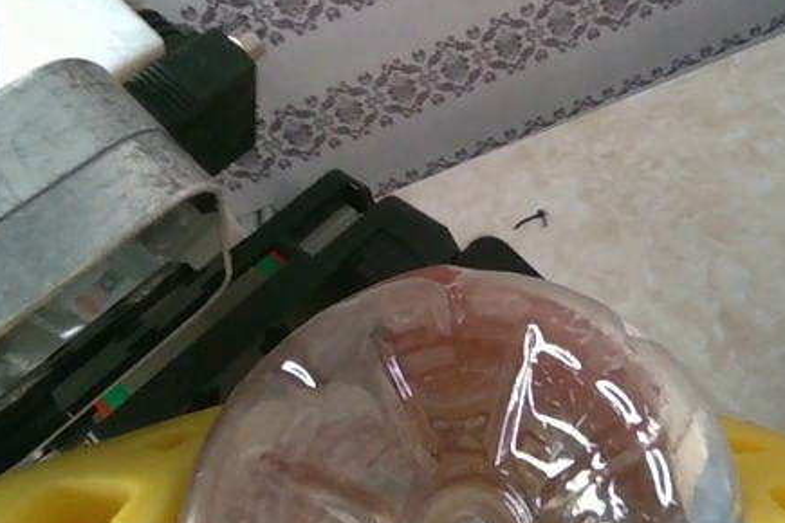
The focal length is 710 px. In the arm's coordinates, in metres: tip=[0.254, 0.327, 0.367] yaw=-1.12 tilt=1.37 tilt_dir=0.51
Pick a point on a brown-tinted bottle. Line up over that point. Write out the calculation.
Brown-tinted bottle: pixel (462, 439)
Where the gripper would land: (458, 443)
Offset right in the image ≈ 0.007 m
Offset up in the image ≈ -0.013 m
Image right, in the arm's axes = (cos(yaw), sin(yaw)) = (cos(-1.12), sin(-1.12)) = (0.436, -0.900)
Image up, in the arm's axes = (-sin(yaw), cos(yaw)) = (0.900, 0.436)
Move = offset right × image right + offset up × image up = 0.007 × (0.436, -0.900) + (-0.013) × (0.900, 0.436) = (-0.009, -0.012) m
Goal = tip + move = (0.254, 0.327) + (-0.009, -0.012) = (0.245, 0.315) m
Distance to move = √((-0.009)² + (-0.012)²) = 0.015 m
Lined up already (within 0.02 m)? 0.015 < 0.02, so yes
